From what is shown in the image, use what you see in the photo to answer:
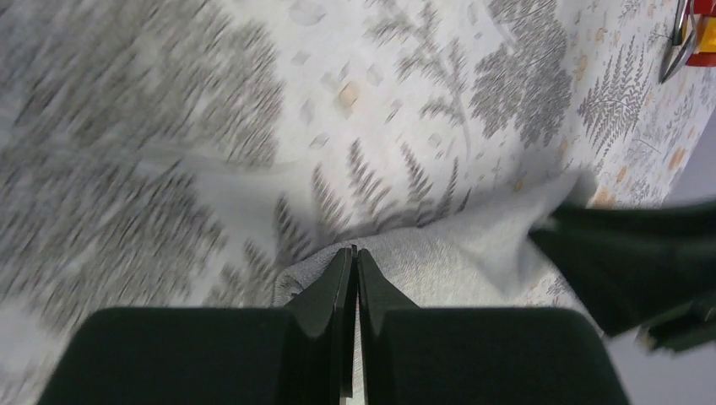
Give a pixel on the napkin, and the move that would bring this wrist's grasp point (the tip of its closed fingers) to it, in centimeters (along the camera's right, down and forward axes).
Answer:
[457,254], offset (5.7, 0.8, 5.4)

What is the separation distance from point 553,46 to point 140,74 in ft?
0.73

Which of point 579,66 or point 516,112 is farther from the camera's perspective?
point 579,66

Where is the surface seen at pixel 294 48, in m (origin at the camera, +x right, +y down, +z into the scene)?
(-0.021, -0.052, 0.118)

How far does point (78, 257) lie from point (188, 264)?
0.099ft

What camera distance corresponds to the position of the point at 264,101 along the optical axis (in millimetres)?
118

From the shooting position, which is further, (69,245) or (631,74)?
(631,74)

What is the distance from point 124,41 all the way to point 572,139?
298mm

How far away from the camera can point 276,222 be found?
13.7 cm

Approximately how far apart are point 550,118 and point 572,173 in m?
0.07

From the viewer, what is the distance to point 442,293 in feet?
0.66

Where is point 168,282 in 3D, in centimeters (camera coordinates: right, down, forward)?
(-6.3, 2.5, 11.9)

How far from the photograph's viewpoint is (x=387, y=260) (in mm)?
170

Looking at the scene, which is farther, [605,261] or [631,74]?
[631,74]

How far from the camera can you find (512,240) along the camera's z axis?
242 mm

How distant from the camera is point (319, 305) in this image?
85 millimetres

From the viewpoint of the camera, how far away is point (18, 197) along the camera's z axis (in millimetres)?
88

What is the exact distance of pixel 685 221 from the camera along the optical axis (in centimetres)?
22.0
